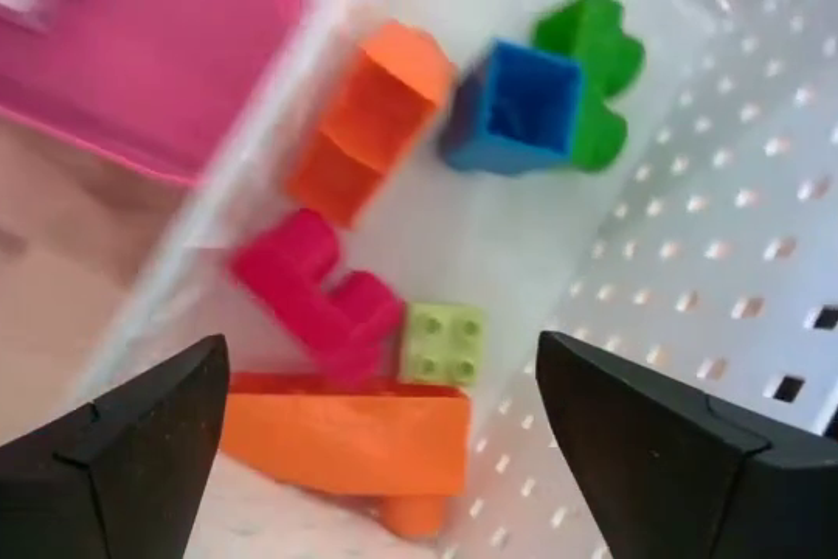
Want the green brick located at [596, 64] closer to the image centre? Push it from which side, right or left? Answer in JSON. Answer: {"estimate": "right"}
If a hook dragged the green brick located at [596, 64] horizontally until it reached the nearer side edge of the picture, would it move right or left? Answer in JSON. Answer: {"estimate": "right"}
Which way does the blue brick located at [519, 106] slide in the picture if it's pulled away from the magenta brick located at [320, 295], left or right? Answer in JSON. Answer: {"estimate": "right"}
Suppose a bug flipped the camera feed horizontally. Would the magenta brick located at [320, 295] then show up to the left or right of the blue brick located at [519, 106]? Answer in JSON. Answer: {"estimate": "right"}
